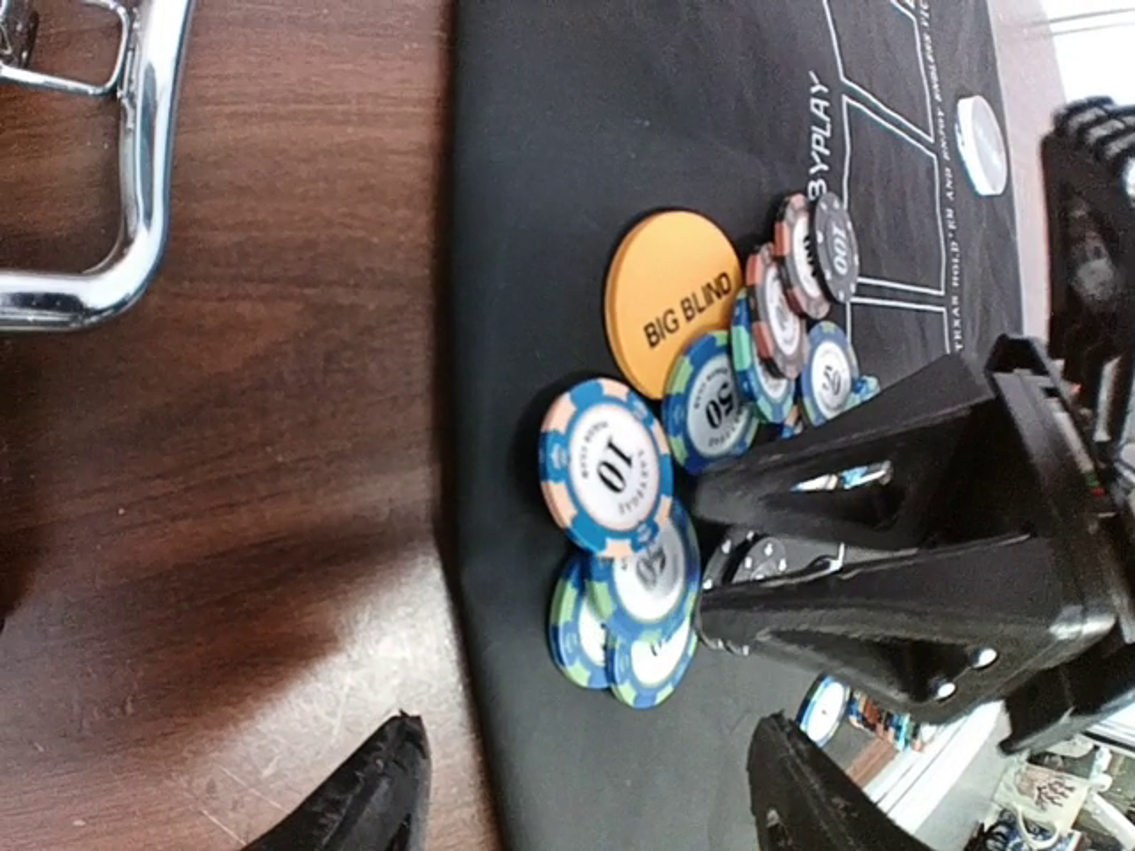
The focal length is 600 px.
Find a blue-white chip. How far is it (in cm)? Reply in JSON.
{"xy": [605, 452], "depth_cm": 12.9}
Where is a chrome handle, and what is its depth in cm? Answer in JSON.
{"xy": [144, 93], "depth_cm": 6.8}
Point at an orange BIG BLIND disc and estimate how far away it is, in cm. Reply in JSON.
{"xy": [676, 279], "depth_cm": 14.1}
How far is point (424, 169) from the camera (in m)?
0.109
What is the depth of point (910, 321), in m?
0.225
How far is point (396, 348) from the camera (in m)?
0.111
